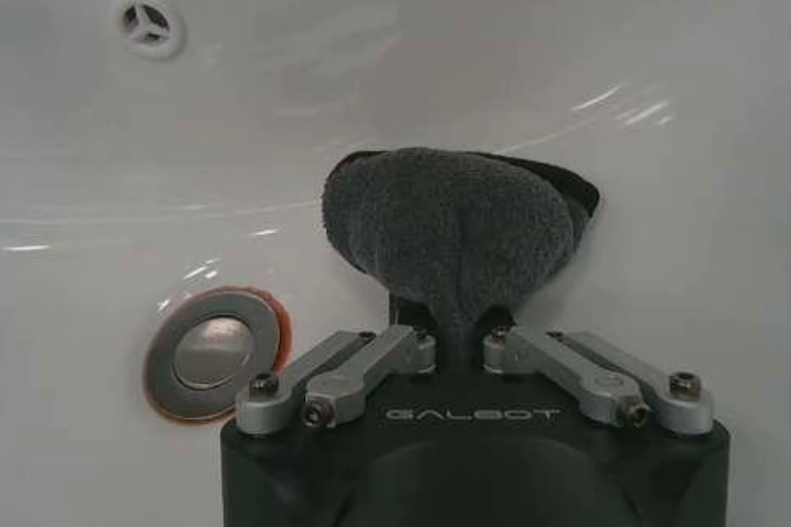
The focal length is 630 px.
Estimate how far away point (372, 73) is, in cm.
24.9
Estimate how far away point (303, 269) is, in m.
0.27
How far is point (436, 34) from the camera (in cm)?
23.6
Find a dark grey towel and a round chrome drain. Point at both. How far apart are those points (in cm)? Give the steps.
Dark grey towel: at (462, 233), depth ≈ 16.8 cm
Round chrome drain: at (225, 338), depth ≈ 26.0 cm
Difference across the image ≈ 10.5 cm
Depth difference = 26.0 - 16.8 = 9.2 cm
Straight-line distance = √(difference across the image² + depth difference²) = √(10.5² + 9.2²) = 14.0 cm
